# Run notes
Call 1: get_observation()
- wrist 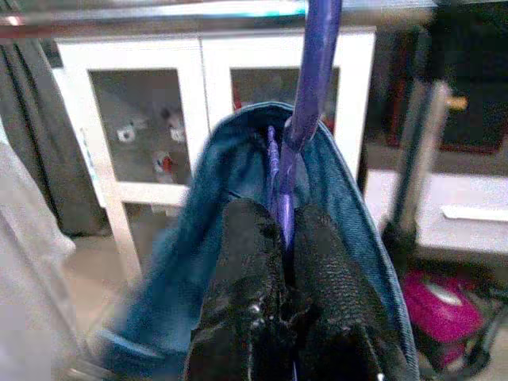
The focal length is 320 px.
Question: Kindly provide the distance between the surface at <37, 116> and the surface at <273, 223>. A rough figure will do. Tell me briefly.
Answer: About 137 cm, straight-line.

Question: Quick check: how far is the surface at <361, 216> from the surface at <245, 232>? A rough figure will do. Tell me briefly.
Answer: approx 7 cm

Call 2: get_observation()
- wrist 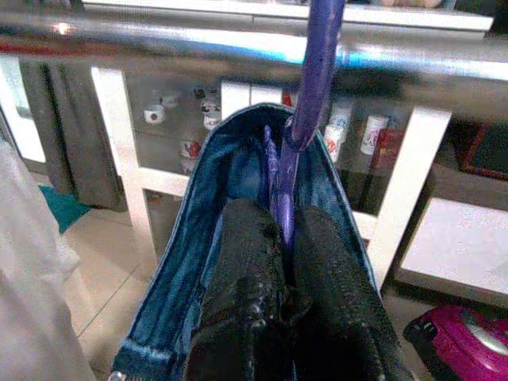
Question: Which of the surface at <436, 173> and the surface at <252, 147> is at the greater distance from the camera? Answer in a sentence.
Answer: The surface at <436, 173> is farther.

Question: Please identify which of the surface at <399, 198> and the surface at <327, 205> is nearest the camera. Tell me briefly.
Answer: The surface at <327, 205>, it seems.

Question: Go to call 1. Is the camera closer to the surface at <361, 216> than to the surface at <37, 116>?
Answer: Yes.

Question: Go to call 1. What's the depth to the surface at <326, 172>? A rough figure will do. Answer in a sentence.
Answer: It's roughly 15 cm from the lens.

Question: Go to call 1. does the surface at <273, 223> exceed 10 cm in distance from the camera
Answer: No.

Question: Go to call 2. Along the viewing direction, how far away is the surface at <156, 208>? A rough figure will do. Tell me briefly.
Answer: 94 cm from the camera.

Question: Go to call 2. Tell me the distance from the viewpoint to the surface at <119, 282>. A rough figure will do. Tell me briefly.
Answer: 112 cm.

